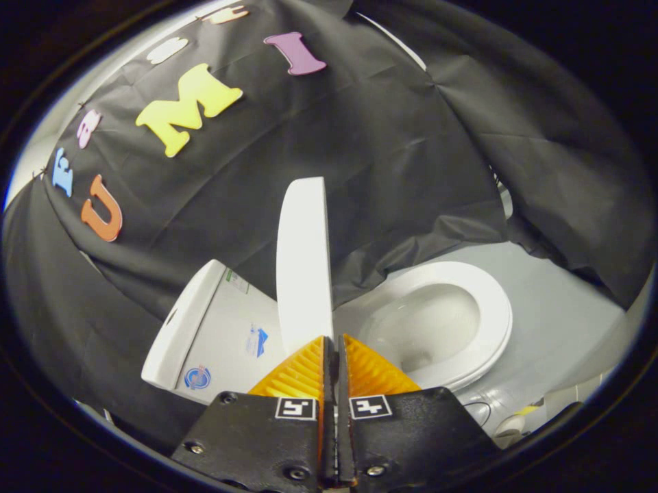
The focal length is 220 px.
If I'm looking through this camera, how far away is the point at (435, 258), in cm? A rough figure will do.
99 cm.
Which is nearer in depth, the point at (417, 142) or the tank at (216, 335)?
The tank at (216, 335).
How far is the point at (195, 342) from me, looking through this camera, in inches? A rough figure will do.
12 in.
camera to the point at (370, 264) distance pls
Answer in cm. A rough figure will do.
119 cm.
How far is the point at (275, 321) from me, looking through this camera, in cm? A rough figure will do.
50 cm.
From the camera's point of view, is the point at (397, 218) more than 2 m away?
No.
